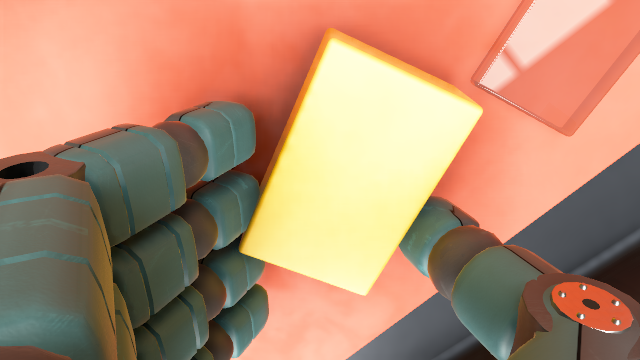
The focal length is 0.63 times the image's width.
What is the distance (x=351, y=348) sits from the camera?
0.233 meters

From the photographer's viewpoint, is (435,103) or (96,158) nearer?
(96,158)

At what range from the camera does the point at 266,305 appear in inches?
7.33

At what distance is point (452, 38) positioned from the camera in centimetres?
15.9

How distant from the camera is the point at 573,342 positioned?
9.5 centimetres

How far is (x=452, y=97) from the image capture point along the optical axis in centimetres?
13.5

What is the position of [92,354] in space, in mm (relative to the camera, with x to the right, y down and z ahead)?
(-31, 24, 56)

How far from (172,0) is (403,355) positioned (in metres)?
0.224

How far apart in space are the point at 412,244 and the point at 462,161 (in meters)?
0.051

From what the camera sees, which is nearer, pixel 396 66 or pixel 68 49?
pixel 396 66

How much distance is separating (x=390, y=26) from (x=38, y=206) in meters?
0.131

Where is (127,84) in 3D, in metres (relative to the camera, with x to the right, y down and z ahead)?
(-0.079, -0.039, 0.167)

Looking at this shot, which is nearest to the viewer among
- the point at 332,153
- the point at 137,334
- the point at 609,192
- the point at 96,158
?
the point at 96,158

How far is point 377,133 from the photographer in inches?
5.52

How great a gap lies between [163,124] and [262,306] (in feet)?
0.315

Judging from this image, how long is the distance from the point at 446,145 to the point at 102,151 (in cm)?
10.7

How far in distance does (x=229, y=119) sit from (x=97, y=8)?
0.233 ft

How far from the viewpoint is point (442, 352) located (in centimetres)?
24.6

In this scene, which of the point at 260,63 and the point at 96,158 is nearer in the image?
the point at 96,158

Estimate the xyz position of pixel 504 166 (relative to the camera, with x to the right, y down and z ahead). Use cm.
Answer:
(8.3, -0.6, 18.3)

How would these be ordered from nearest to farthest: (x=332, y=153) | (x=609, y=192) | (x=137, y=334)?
1. (x=137, y=334)
2. (x=332, y=153)
3. (x=609, y=192)

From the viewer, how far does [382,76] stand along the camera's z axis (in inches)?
5.19

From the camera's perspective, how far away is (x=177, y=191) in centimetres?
11.9
